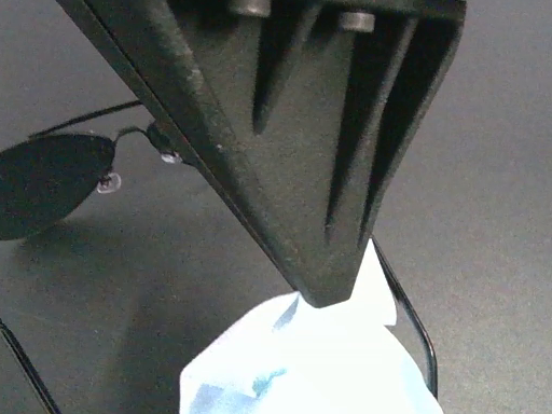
line length pixel column 266, row 233 to pixel column 360, row 252 (centimetres)	3
range to pixel column 167, row 176 (centimetres)	22
line length pixel column 406, row 195 to pixel column 245, row 134 (centimetres)	16
how much farther pixel column 137, row 191 is than pixel column 315, row 347 (centimetres)	9
viewer distance to pixel column 406, row 195 (centimetres)	23
pixel column 266, row 233 z distance from camera (centimetres)	10
